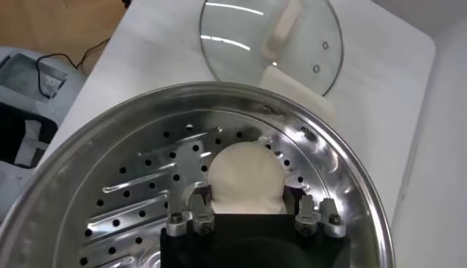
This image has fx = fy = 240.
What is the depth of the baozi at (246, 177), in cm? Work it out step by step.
Actual size ≈ 7.8 cm
Opposite edges: (207, 176), (284, 178)
Size in pixels = √((284 − 207)² + (178 − 176)²) = 77 px
Distance = focal length × actual size / size in pixels = 240 × 7.8 / 77 = 24.3 cm
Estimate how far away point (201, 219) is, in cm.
14.7
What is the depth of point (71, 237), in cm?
20.8
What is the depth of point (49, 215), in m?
0.184
